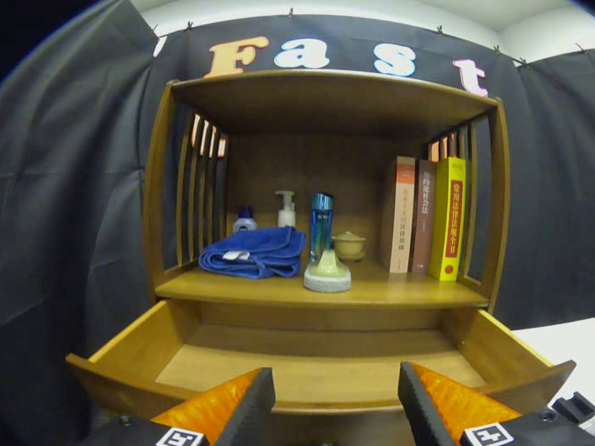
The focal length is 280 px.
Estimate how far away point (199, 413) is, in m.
0.087
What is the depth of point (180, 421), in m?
0.078
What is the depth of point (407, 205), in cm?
54.9
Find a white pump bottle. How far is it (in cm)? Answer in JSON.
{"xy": [286, 208], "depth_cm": 67.1}
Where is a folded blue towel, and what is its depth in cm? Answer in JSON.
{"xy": [254, 252], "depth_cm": 48.9}
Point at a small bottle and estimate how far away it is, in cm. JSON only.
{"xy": [244, 219], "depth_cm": 66.6}
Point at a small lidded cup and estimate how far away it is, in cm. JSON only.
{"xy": [349, 244], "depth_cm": 64.4}
